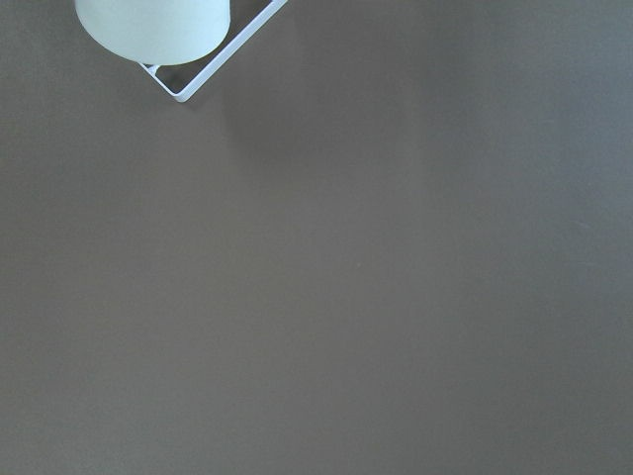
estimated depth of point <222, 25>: 0.238 meters
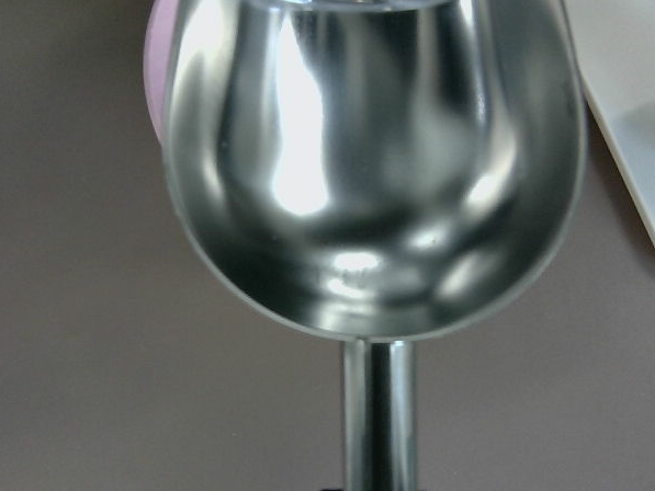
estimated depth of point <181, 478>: 0.306 meters
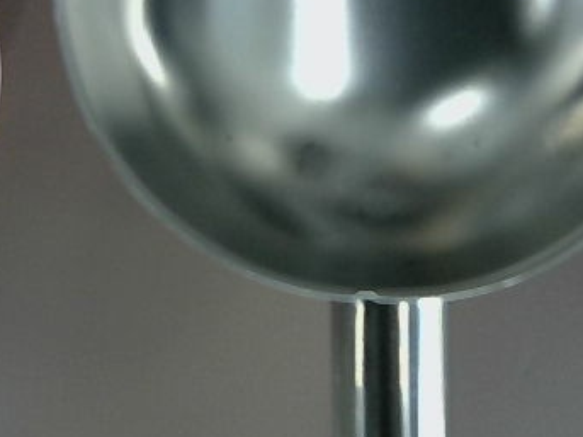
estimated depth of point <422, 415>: 0.111 meters
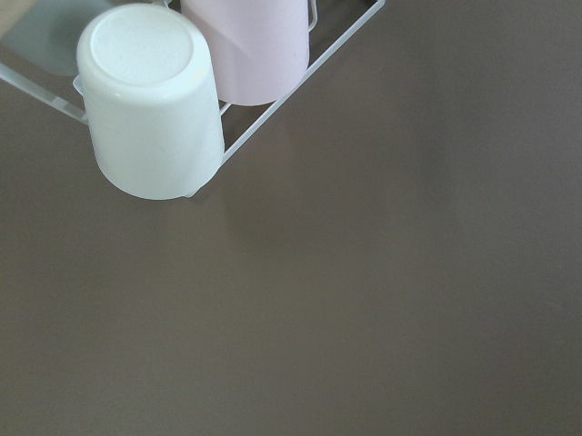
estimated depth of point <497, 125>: 0.335 meters
